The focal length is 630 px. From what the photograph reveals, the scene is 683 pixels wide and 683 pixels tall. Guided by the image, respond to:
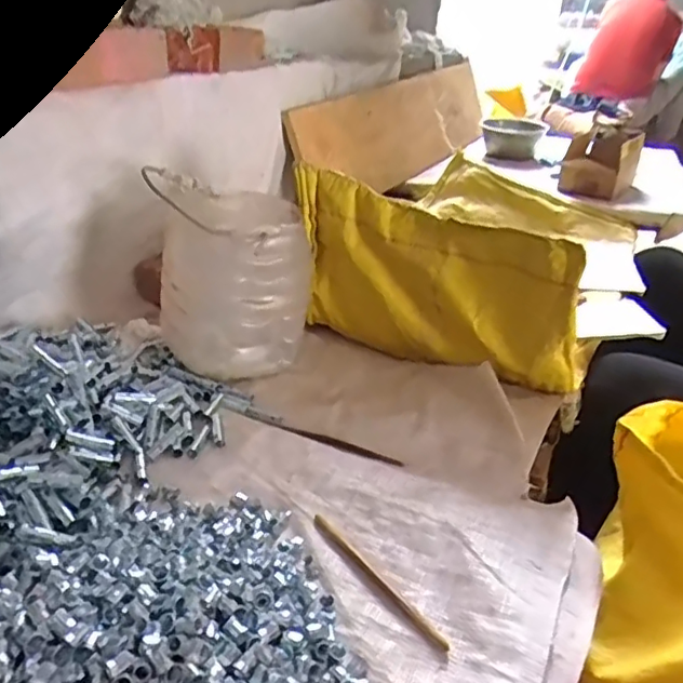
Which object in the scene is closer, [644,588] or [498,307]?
[644,588]

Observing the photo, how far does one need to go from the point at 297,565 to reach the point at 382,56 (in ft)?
3.136

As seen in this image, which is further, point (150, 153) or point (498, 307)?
point (150, 153)

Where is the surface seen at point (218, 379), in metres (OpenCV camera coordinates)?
(-0.130, 0.041, 0.674)

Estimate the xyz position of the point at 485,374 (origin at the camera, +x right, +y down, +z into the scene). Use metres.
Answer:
(0.152, 0.035, 0.667)

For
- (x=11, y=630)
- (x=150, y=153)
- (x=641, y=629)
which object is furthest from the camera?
(x=150, y=153)

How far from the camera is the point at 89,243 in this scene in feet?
2.378

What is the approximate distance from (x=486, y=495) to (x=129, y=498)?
0.985 feet

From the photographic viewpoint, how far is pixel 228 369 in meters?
0.671

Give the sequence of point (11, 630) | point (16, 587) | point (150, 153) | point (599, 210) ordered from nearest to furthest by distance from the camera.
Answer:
point (11, 630) → point (16, 587) → point (150, 153) → point (599, 210)

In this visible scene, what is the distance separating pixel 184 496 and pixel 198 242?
23.9 cm

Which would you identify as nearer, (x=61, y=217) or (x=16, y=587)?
(x=16, y=587)

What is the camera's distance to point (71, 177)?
0.655m

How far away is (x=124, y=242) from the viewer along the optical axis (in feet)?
2.625

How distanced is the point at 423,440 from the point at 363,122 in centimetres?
60.3

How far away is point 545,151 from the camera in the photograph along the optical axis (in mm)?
1291

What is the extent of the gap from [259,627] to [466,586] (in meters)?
0.153

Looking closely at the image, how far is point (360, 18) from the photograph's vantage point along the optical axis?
3.572 feet

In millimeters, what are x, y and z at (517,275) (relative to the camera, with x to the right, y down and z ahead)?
(169, -64, 609)

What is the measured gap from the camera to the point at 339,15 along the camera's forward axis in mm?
1086

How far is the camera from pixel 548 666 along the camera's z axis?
15.89 inches

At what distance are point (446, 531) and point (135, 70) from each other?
56.2 cm

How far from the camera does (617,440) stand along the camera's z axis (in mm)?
591
